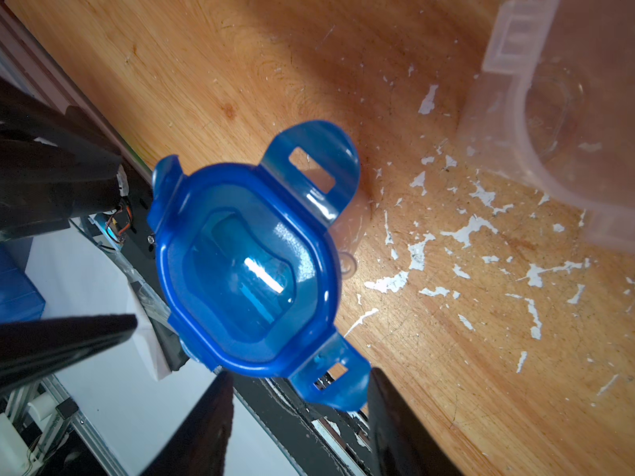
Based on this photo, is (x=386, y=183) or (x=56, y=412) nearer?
(x=386, y=183)

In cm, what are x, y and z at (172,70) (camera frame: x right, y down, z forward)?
(-14.8, -15.8, 25.8)

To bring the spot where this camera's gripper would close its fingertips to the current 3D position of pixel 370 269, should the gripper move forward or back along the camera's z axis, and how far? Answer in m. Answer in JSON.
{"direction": "forward", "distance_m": 0.146}

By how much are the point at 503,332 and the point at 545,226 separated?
8.2 cm

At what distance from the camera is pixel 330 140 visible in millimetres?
84

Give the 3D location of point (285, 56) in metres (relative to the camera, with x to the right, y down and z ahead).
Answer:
(-0.028, -0.143, 0.221)

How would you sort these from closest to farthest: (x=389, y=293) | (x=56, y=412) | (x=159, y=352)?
(x=389, y=293) → (x=159, y=352) → (x=56, y=412)

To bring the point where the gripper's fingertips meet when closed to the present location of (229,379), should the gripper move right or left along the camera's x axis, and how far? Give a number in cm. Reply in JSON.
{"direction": "left", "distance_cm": 2.5}

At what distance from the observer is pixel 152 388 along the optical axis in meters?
0.400

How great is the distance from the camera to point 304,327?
0.322ft

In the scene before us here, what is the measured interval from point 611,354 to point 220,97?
14.32 inches

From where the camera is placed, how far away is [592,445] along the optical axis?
220mm

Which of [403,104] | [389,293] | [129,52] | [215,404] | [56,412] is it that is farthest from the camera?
[56,412]

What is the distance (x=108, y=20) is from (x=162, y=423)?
1.678ft

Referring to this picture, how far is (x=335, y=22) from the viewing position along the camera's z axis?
20.4 cm

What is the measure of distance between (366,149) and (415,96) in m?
0.048

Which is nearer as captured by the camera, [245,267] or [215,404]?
[215,404]

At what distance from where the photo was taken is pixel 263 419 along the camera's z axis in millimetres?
333

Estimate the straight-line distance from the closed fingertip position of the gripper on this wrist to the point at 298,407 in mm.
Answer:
254

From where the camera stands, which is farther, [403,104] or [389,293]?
[389,293]

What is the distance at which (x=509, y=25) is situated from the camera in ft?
0.237

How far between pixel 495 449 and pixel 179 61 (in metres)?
0.443

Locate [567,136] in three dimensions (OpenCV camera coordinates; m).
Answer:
(0.159, -0.061, 0.180)

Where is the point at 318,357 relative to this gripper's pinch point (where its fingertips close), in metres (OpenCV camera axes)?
(0.005, -0.006, 0.007)

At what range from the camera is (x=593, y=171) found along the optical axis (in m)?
0.180

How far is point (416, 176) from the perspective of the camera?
0.212m

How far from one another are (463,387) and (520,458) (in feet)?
0.229
